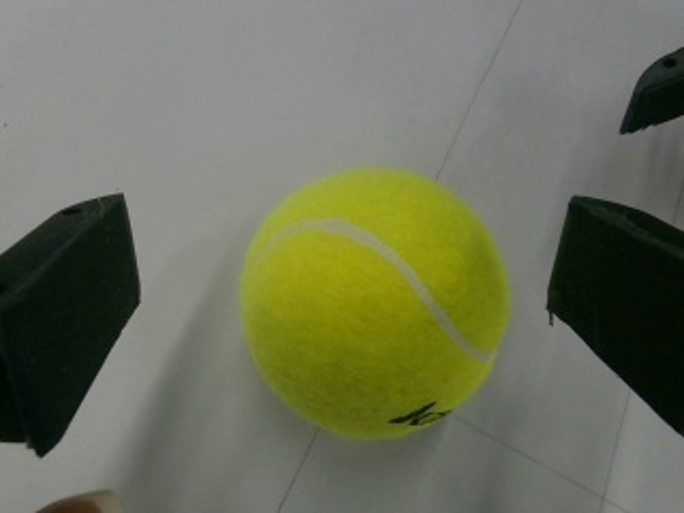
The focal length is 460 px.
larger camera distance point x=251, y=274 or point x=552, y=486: point x=552, y=486
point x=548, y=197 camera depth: 18.5 centimeters
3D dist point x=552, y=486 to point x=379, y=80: 15.6 centimeters
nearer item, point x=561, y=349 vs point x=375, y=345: point x=375, y=345
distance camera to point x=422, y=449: 14.5 centimeters
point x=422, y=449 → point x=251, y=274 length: 8.2 centimeters
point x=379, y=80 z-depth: 18.4 centimeters
